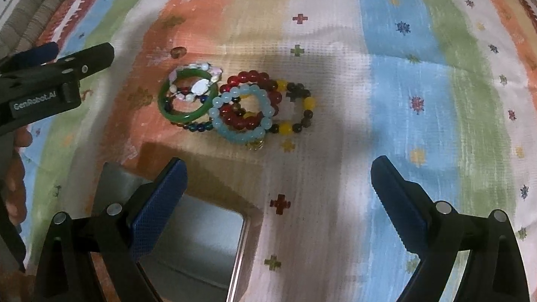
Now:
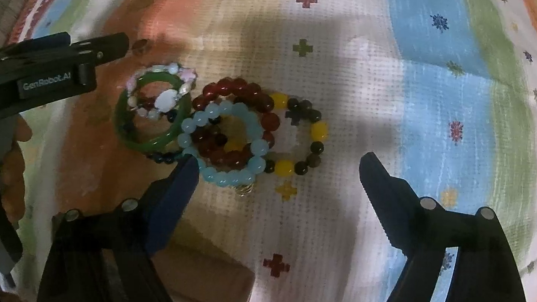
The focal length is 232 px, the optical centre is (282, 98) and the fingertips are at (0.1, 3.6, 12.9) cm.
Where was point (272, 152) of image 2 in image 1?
[277, 120]
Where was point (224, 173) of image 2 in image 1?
[242, 134]
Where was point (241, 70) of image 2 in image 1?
[254, 66]
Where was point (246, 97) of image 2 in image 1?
[258, 83]
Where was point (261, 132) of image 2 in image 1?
[269, 105]
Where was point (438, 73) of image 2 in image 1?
[398, 62]
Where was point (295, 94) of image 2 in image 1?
[292, 81]
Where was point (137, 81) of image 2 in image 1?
[177, 74]
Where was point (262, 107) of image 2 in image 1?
[269, 88]
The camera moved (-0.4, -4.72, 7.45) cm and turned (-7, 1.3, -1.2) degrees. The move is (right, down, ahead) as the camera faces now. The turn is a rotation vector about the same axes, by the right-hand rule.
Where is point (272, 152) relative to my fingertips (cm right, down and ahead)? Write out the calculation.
In image 1: (277, 120)
Lens distortion: small
With the camera's turn undone = (277, 120) rotated by (7, -1.3, 1.2) degrees = (272, 91)
Shift in y = 91 - 152 = -61 px
Pixels from centre = 91 - 98 = -7 px
Depth = (focal length * move down - pixels from centre * move ahead) / shift = (232 * (-4.72) - (-7) * 7.45) / (-61) = (-1095.04 - (-52.15)) / (-61) = -1042.89 / (-61) = 17.1 cm
Right of the camera = (x - centre x) * depth / focal length = (272 - 282) * 17.1 / 232 = -0.7 cm
Down from the camera = (y - centre y) * depth / focal length = (152 - 98) * 17.1 / 232 = 4.0 cm
Offset = (right, down, depth) - fingertips = (-0.7, 4.0, 17.1) - (0.1, 3.6, 12.9) = (-0.8, 0.4, 4.2) cm
Between the fingers? no
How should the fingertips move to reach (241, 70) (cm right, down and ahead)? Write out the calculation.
In image 1: (254, 66)
Lens distortion: small
With the camera's turn undone = (254, 66) rotated by (7, -1.3, 1.2) degrees = (249, 36)
Shift in y = 36 - 70 = -34 px
Pixels from centre = 36 - 98 = -62 px
Depth = (focal length * move down - pixels from centre * move ahead) / shift = (232 * (-4.72) - (-62) * 7.45) / (-34) = (-1095.04 - (-461.9)) / (-34) = -633.14 / (-34) = 18.6 cm
Right of the camera = (x - centre x) * depth / focal length = (241 - 282) * 18.6 / 232 = -3.3 cm
Down from the camera = (y - centre y) * depth / focal length = (70 - 98) * 18.6 / 232 = -2.2 cm
Offset = (right, down, depth) - fingertips = (-3.3, -2.2, 18.6) - (0.1, 3.6, 12.9) = (-3.4, -5.8, 5.7) cm
Between the fingers? no
